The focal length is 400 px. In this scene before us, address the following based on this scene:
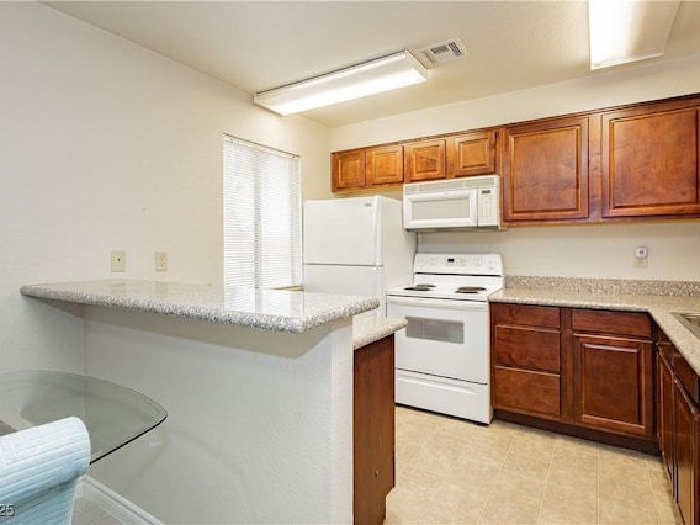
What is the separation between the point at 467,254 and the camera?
11.5 feet

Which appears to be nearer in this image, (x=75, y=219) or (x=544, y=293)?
(x=75, y=219)

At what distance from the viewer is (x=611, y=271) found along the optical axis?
2991 millimetres

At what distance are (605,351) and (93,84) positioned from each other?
3362 millimetres

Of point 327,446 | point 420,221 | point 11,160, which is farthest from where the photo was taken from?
point 420,221

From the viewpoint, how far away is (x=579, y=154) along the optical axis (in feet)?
9.28

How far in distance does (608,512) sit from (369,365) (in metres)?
1.47

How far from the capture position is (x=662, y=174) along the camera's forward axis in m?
2.58

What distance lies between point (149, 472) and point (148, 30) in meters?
2.27

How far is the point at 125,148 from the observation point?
7.43 ft

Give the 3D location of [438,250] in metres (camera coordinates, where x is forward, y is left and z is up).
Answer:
(3.71, -0.81, 0.11)

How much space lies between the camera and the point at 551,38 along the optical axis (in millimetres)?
2384

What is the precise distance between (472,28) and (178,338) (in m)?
2.23

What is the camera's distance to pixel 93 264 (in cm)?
212

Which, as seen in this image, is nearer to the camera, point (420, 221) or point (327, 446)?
point (327, 446)

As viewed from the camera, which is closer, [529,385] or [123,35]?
[123,35]

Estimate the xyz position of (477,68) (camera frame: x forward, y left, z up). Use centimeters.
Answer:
(277, -87, 133)

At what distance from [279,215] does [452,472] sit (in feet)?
7.69

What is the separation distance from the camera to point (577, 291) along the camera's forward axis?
3078 millimetres

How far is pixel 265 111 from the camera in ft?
10.7

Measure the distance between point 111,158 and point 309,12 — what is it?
52.7 inches

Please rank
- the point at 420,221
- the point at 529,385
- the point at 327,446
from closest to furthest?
1. the point at 327,446
2. the point at 529,385
3. the point at 420,221

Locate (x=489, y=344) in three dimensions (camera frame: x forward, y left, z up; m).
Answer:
(2.90, -1.00, -0.59)
